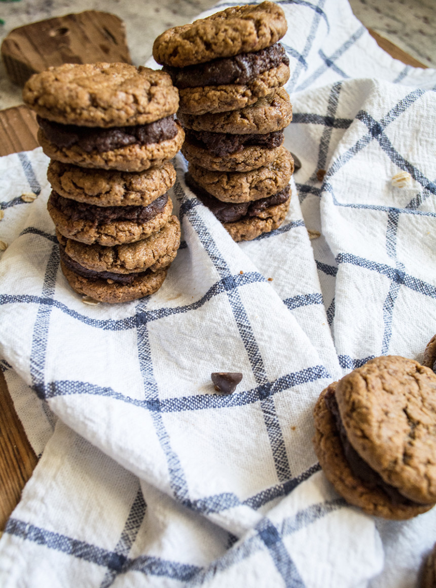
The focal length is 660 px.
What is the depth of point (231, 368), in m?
0.30
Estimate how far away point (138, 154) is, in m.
0.27
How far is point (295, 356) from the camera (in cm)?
29.8
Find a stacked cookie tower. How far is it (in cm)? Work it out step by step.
Pixel: (109, 174)
Edges: (97, 65), (125, 301)
Size in the image = √((125 − 97)² + (301 − 65)²) = 238 px
Physical size ≈ 10.0 cm
Distance = focal length × physical size / size in the image = 660 × 10.0 / 238 = 27.7 cm
